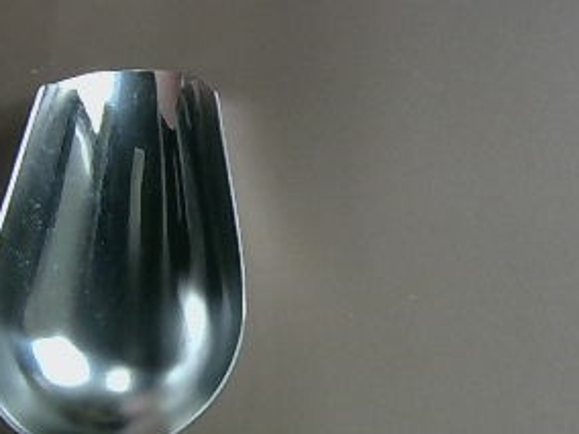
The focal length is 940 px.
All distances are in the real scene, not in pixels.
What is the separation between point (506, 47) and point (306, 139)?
3.44 inches

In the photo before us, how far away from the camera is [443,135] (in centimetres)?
36.8

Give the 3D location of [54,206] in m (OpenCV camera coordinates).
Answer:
(-0.087, -0.004, 0.364)

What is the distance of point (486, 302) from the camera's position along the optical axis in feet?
1.194

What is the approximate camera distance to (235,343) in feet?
1.131

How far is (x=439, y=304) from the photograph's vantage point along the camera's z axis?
0.367 m

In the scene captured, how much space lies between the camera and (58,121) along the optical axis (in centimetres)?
36.8

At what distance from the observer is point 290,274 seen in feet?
1.230

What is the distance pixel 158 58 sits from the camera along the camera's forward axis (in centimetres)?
38.5

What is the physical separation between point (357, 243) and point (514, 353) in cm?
7.5

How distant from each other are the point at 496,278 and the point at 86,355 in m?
0.158

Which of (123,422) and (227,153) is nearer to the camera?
(123,422)

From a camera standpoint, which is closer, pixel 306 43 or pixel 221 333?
pixel 221 333

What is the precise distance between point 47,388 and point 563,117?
21.9 centimetres

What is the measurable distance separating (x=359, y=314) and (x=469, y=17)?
0.413ft

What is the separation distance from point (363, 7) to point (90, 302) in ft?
0.510

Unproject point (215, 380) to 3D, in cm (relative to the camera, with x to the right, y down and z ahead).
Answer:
(-2.6, 5.8, 34.2)

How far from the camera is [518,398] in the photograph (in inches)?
14.22

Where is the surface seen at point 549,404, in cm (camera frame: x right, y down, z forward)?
(10.1, 7.3, 35.9)

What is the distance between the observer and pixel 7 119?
39.3 cm

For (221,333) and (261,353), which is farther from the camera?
(261,353)
